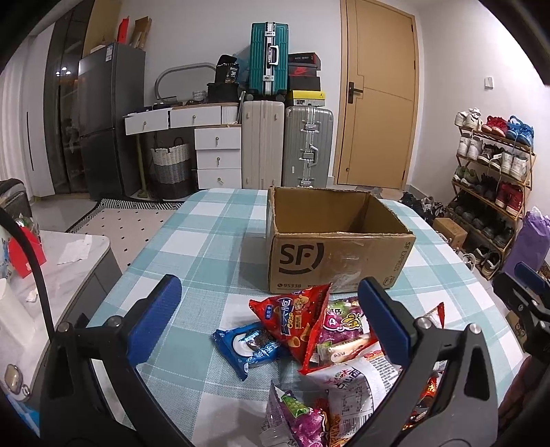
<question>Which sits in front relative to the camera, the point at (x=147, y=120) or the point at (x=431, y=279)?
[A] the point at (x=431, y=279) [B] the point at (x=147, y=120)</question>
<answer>A</answer>
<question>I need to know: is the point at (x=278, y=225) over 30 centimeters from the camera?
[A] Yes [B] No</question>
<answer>A</answer>
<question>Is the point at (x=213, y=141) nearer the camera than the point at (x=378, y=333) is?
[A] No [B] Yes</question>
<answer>A</answer>
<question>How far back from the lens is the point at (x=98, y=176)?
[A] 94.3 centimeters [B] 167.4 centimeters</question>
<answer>B</answer>
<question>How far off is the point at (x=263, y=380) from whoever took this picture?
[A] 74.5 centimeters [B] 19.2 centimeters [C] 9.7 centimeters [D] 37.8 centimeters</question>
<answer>B</answer>
